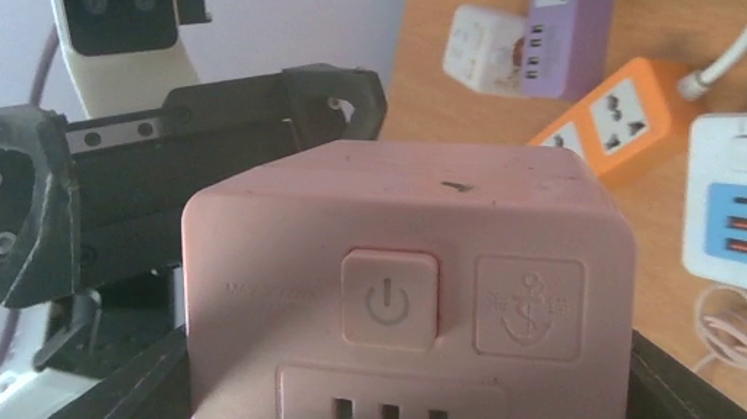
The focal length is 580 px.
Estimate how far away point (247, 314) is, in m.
0.075
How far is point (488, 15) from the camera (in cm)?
40.6
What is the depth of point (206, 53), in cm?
65.6
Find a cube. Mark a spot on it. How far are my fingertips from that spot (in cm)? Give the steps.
Where the fingertips would meet: at (407, 355), depth ≈ 9.5 cm
Cube: at (408, 317), depth ≈ 7.1 cm
Forward = object depth - fingertip depth = 7.1 - 9.5 = -2.4 cm
Right of the fingertips ≈ 0.0 cm
Down from the fingertips ≈ -1.3 cm
Straight-line distance = √(forward² + right² + down²) = √((-2.4)² + 0.0² + (-1.3)²) = 2.7 cm
